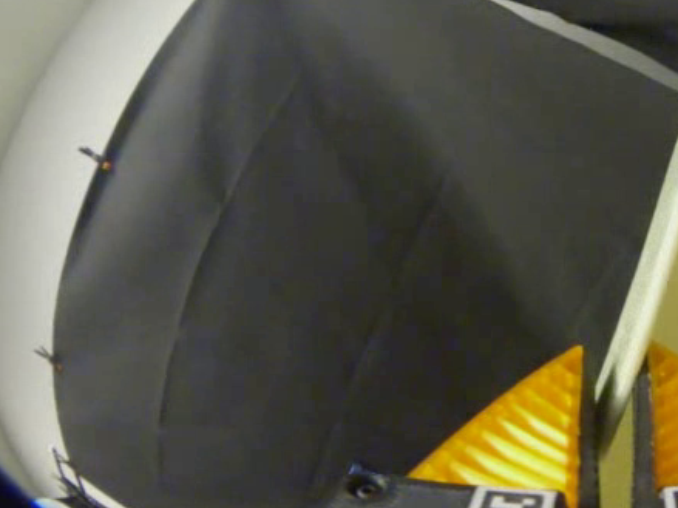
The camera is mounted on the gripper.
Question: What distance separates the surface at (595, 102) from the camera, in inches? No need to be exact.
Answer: 29 in

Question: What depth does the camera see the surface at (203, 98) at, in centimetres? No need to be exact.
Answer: 105 cm

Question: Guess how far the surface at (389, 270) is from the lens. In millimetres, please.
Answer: 917 mm

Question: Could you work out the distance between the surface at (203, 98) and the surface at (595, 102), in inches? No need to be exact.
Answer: 33 in

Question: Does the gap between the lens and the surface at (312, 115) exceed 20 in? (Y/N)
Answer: Y

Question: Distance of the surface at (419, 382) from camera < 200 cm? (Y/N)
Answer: Y

